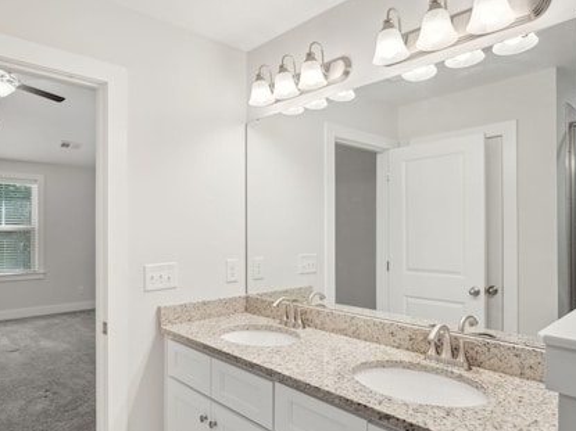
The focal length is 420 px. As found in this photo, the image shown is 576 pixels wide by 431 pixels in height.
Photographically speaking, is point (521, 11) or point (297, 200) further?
point (297, 200)

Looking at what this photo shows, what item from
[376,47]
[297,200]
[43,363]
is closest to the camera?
[376,47]

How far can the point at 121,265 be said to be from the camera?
6.02 feet

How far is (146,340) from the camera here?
1.93 m

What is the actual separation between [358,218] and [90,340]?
4.30 metres

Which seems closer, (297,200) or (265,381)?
(265,381)

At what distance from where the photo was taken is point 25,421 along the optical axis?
271 centimetres

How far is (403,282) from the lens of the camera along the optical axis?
1762 millimetres

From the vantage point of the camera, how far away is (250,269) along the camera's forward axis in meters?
2.33

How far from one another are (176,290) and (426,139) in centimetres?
134

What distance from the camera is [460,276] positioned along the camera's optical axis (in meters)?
1.60

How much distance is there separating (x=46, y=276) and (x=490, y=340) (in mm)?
6598

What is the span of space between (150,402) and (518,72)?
2042mm

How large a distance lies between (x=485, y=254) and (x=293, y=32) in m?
1.42

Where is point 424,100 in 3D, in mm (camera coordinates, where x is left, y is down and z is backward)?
(-528, -450, -1686)

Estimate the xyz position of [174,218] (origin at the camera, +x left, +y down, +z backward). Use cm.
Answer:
(57, 2, -204)

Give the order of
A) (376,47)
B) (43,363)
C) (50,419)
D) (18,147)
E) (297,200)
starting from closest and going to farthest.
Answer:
(376,47)
(297,200)
(50,419)
(43,363)
(18,147)

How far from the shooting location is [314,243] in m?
2.15

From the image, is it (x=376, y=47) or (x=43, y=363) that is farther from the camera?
(x=43, y=363)

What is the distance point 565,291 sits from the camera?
134 cm

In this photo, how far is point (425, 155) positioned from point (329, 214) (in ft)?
1.89

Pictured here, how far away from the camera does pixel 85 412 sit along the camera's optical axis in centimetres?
290

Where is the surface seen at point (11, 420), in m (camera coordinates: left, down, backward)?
(1.92, 1.43, -2.73)
